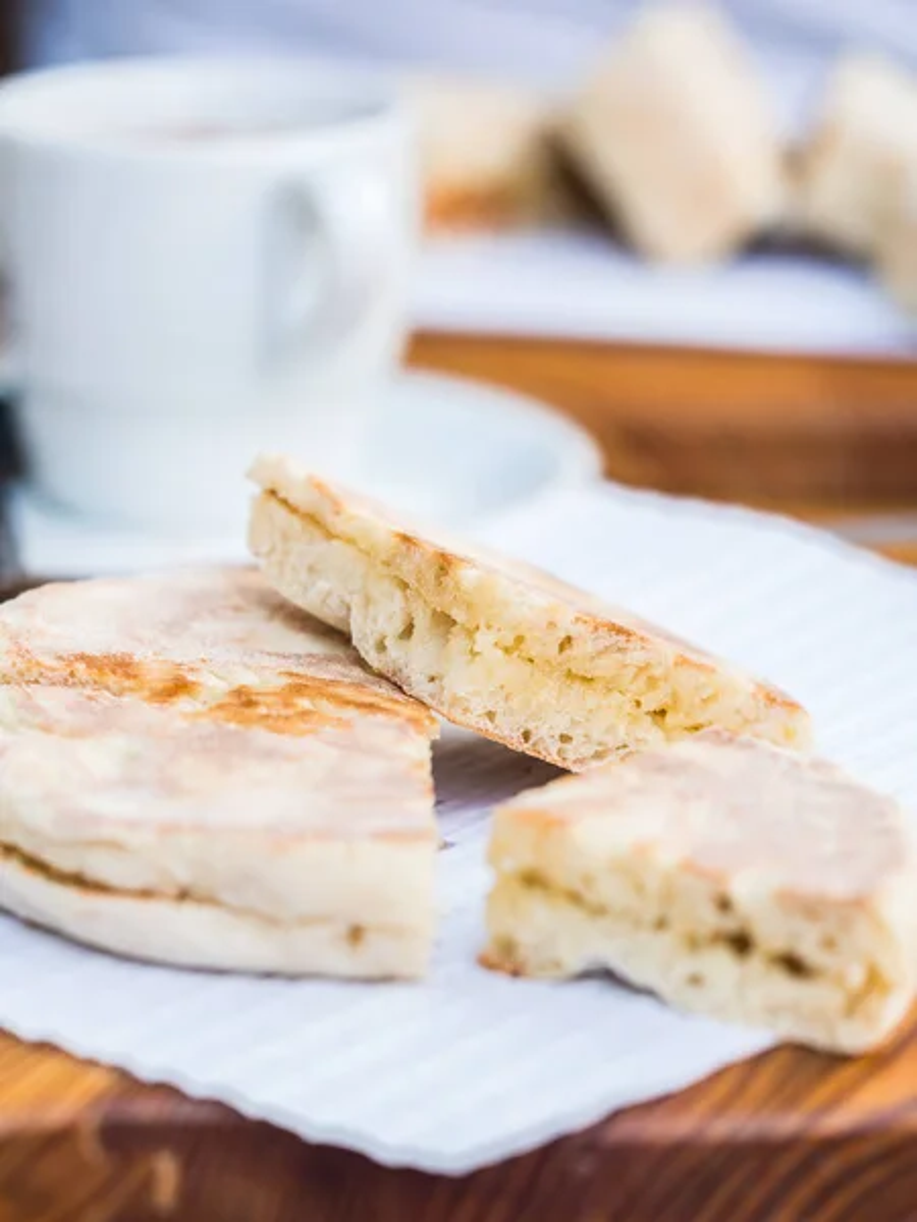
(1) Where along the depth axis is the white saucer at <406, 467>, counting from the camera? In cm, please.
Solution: About 60.1 cm
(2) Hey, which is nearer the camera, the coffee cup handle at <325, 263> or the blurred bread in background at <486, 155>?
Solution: The coffee cup handle
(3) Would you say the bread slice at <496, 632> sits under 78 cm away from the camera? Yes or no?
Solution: Yes
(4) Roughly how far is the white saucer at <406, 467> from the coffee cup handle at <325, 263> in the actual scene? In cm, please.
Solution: About 7.0 cm
